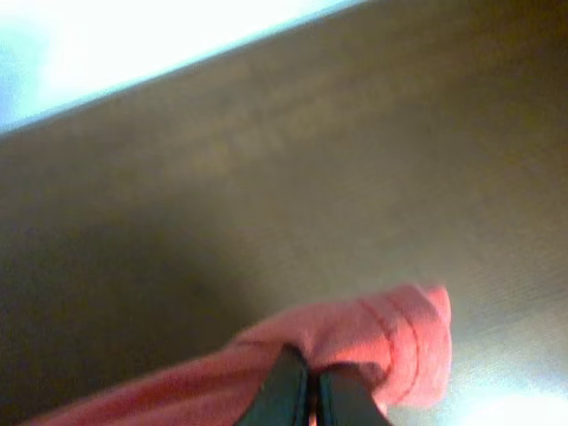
(1) I want to know how far the spot at 431,94 is from the camera.
Solution: 45.1 cm
(2) I want to know how far the spot at 76,34 is from the camera.
Solution: 39.2 cm
(3) I want to know how far the spot at 521,226 is from the camera.
Solution: 40.1 cm
(4) I want to know how far the spot at 289,166 is from the camera.
Solution: 43.7 cm
(5) I want to know how far the spot at 238,250 is from the camera.
Solution: 41.5 cm
